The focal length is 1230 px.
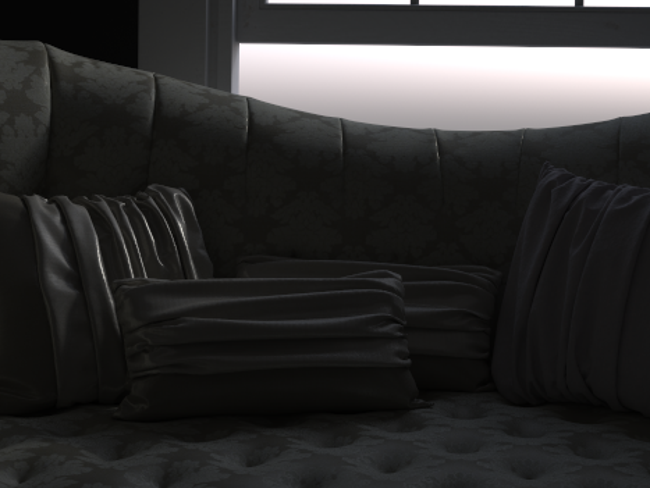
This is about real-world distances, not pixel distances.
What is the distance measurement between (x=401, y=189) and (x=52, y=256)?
2.45 feet

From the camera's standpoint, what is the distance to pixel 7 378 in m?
2.17

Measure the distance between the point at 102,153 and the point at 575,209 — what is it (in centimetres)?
98

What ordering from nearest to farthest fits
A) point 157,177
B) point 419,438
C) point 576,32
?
point 419,438 < point 157,177 < point 576,32

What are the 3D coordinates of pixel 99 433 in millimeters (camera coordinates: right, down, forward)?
(-362, 304, 2034)

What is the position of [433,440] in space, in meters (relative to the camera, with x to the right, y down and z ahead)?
(0.18, 0.32, 2.02)

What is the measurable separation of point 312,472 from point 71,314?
24.1 inches

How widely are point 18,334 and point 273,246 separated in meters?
0.60

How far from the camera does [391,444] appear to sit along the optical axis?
1967mm

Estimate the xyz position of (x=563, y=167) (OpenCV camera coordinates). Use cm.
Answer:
(50, -16, 258)

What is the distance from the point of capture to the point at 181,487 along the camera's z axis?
1.79 meters

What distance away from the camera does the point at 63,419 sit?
2.13m

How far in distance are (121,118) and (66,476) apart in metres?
1.00

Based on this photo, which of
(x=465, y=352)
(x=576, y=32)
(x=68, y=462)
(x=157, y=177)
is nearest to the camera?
(x=68, y=462)

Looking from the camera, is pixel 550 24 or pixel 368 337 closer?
pixel 368 337

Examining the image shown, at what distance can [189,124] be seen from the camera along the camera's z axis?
2646 millimetres

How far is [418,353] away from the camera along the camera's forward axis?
2345 millimetres

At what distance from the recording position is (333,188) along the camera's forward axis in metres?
2.61

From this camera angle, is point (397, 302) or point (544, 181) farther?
point (544, 181)

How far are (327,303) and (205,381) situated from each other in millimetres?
266

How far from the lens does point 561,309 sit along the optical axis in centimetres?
227

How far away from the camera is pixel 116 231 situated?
2.35m

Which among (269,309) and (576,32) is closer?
(269,309)
